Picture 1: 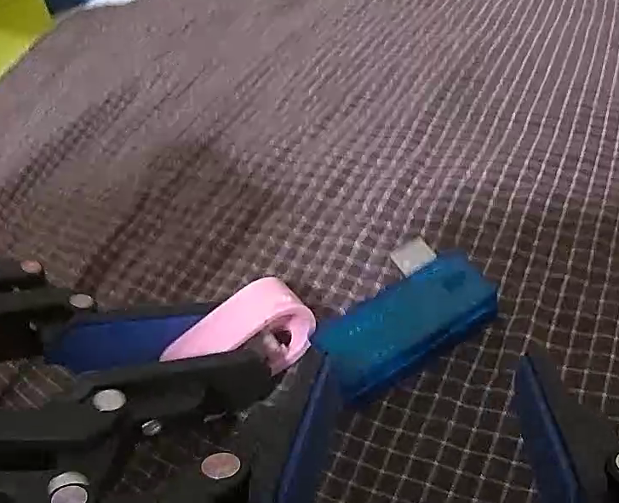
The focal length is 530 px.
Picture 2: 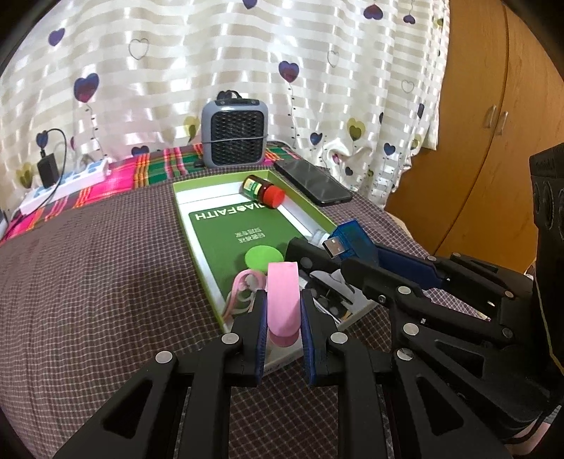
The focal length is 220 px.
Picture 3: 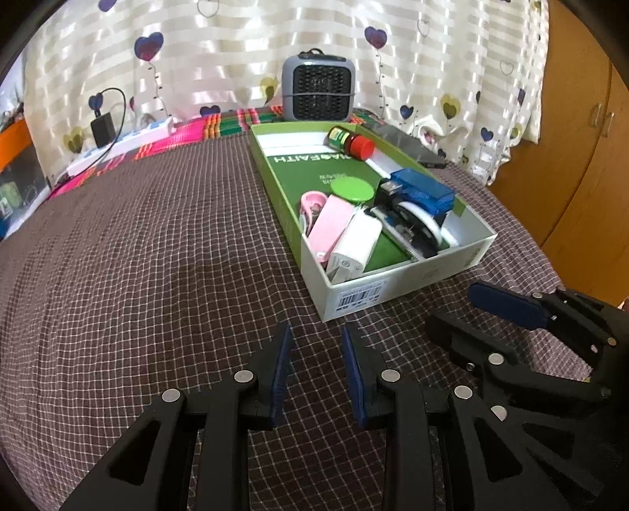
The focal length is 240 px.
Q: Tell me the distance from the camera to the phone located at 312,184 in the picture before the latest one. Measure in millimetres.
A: About 352 mm
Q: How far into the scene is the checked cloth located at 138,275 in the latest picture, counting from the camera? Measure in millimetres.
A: About 145 mm
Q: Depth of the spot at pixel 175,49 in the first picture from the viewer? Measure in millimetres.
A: About 332 mm
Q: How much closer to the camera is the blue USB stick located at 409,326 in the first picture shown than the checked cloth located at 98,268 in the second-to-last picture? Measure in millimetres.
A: 37 mm
